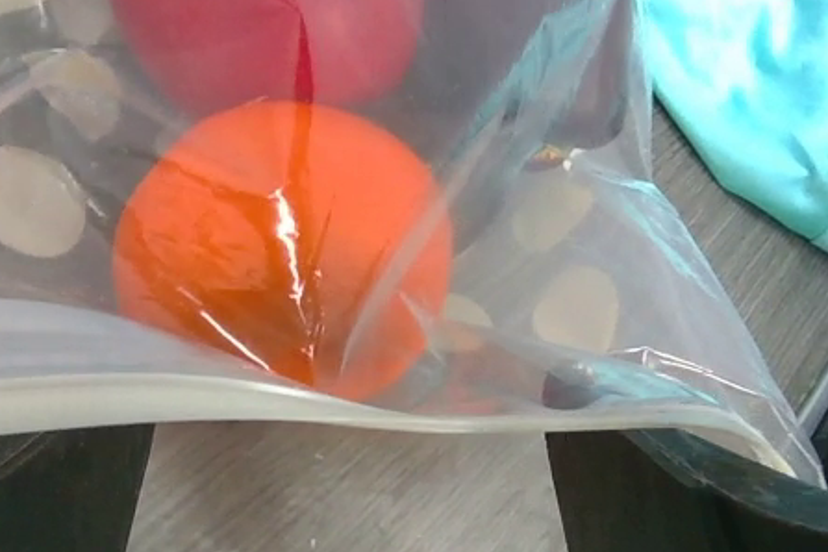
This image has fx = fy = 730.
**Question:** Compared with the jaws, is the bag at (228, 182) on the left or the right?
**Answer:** left

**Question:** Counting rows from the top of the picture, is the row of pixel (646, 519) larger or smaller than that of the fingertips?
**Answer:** larger

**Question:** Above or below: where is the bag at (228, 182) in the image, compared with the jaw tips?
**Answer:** above

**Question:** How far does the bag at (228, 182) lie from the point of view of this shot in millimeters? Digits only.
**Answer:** 150

